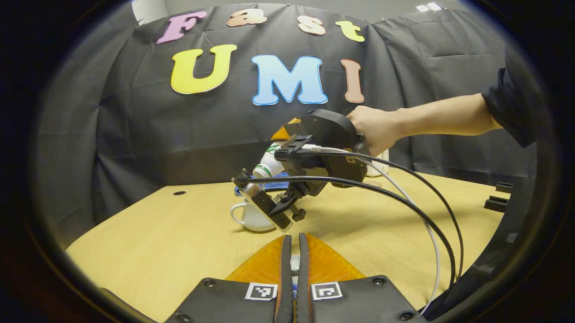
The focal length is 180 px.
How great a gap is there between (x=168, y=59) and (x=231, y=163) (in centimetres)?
81.6

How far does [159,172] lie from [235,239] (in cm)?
72.1

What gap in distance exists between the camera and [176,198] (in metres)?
0.592

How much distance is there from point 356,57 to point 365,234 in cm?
113.7

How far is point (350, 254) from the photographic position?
0.237 metres

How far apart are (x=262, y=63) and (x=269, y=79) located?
12.3 cm

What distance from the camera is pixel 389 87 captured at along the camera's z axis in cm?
86.2

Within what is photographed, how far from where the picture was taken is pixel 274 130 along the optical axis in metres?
0.824

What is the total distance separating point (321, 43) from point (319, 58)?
0.483 feet

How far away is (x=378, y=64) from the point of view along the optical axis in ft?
2.839

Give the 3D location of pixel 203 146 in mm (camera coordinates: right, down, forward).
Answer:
(-405, -82, 766)

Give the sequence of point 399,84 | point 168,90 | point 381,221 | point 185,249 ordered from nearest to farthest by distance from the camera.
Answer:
1. point 185,249
2. point 381,221
3. point 168,90
4. point 399,84

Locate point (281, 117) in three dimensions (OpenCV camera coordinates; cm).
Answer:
(-2.9, -24.6, 82.3)

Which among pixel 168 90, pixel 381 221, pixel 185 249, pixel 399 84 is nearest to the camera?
pixel 185 249

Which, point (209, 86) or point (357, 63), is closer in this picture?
point (209, 86)

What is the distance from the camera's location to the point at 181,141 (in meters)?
0.740

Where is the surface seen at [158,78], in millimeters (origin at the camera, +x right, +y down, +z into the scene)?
(-718, -520, 656)

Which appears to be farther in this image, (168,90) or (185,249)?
(168,90)

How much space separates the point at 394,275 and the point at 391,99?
3.486 feet

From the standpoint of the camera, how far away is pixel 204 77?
717 mm

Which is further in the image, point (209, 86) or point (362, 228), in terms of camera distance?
point (209, 86)

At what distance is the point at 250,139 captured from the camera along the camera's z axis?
0.807 meters

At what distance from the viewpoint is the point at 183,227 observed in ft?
1.165
